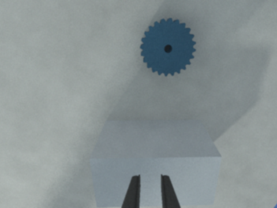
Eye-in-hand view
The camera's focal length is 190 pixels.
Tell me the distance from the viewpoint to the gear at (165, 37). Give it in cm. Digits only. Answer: 16.2
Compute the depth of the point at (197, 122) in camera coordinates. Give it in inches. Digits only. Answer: 8.0
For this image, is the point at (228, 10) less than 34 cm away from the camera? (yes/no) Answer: yes
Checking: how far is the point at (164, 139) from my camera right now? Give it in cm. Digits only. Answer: 17.6
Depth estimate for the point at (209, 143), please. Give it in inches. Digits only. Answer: 6.6
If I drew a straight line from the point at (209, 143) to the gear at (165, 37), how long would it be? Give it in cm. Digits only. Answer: 10.2
